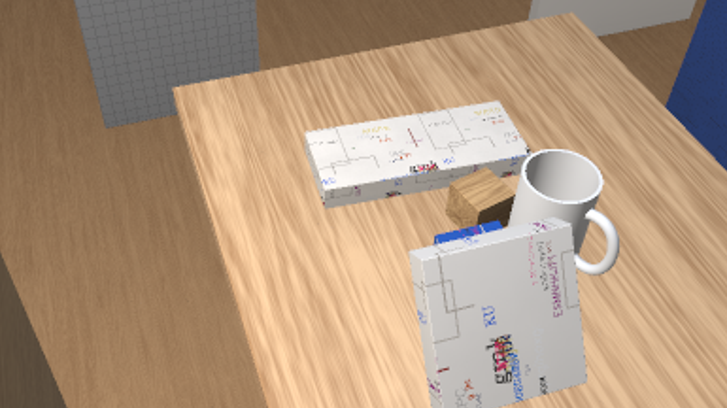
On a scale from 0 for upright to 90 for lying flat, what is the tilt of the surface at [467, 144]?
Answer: about 90 deg
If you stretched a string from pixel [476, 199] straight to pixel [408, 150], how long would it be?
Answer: about 0.105 m
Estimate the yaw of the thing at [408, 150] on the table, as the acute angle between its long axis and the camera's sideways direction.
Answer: about 16 deg
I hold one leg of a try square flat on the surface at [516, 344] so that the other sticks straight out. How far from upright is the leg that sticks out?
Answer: about 56 deg
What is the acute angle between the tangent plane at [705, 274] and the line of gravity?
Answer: about 90 deg
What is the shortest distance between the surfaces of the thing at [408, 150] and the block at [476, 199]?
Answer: about 0.022 m
